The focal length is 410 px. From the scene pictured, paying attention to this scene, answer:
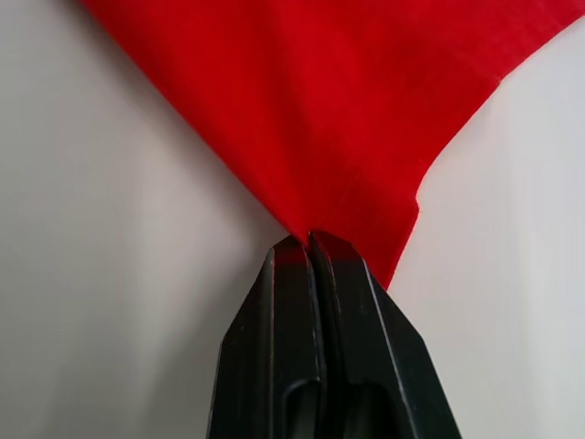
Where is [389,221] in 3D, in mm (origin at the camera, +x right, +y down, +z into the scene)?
(24, 0, 99)

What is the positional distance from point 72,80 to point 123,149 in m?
0.018

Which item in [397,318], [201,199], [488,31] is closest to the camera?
[397,318]

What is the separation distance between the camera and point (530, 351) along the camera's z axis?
116 millimetres

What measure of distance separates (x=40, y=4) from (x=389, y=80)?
87mm

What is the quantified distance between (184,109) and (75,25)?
0.031 m

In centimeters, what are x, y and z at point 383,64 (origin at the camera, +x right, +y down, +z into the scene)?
(2.6, -4.4, 11.5)

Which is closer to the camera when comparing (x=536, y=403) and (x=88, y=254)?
(x=88, y=254)

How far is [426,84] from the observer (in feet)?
0.388

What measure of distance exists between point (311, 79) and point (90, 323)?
75mm

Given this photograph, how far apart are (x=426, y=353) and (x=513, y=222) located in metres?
0.080

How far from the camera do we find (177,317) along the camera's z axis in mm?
83

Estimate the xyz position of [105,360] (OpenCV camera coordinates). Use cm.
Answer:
(-3.5, 2.7, 7.7)

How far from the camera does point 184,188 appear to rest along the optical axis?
0.296 ft

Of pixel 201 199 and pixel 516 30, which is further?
pixel 516 30

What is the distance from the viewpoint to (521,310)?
0.117 meters

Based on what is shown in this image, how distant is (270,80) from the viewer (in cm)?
10.0

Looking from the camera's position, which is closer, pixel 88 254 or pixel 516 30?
pixel 88 254

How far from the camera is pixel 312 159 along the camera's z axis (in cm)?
9.9

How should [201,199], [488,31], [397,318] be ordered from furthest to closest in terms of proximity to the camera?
[488,31] → [201,199] → [397,318]

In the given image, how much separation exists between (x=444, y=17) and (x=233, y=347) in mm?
120

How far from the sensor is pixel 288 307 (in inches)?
2.55

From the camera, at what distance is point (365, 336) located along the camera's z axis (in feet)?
0.201
